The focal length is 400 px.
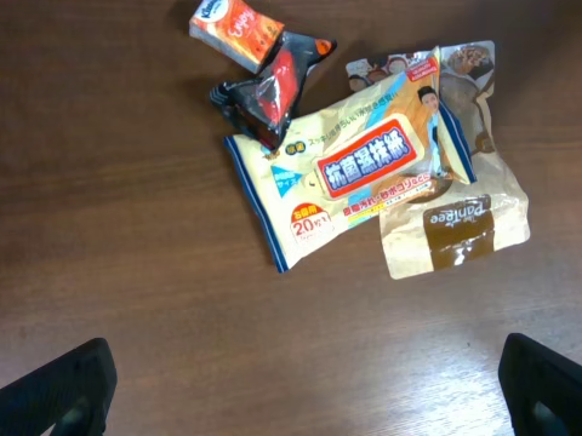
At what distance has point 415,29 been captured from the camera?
1.397 ft

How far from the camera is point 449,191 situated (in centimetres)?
38.0

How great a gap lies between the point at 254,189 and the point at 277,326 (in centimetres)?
13.3

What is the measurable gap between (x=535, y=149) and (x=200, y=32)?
0.385 metres

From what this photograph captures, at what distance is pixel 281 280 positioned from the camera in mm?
383

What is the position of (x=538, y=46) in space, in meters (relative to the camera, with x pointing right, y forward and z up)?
(0.295, 0.451, 0.204)

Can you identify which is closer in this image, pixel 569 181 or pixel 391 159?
pixel 391 159

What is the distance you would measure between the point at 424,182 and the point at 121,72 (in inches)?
11.64

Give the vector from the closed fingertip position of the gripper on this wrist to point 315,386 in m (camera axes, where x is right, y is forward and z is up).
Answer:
(0.021, 0.286, -0.131)

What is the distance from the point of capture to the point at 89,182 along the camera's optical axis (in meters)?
0.362

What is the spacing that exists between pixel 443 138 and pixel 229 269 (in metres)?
0.229

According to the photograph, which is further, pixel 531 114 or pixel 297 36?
pixel 531 114

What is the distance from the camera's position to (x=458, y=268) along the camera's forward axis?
414mm

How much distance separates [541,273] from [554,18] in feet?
1.010

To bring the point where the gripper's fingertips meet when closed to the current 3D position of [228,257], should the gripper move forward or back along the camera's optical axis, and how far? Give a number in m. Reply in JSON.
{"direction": "forward", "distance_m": 0.282}

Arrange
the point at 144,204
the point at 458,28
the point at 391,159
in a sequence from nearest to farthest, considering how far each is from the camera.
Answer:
the point at 391,159
the point at 144,204
the point at 458,28

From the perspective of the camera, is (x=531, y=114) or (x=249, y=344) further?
(x=531, y=114)

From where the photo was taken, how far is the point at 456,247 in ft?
1.286

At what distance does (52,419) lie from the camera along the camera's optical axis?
7.5cm

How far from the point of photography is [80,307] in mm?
353

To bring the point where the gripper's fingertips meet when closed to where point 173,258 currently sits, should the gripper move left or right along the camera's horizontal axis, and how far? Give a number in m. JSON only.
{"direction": "left", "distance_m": 0.111}

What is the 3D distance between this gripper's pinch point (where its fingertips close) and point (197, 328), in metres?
0.295

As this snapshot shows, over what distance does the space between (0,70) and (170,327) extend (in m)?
0.274

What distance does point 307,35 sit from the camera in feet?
1.233

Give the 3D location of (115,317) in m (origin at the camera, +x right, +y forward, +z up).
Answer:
(-0.156, 0.357, -0.089)

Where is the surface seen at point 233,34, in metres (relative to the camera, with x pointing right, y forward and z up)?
(-0.052, 0.360, 0.167)

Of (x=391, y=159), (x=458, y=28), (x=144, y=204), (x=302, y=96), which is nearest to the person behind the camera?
(x=391, y=159)
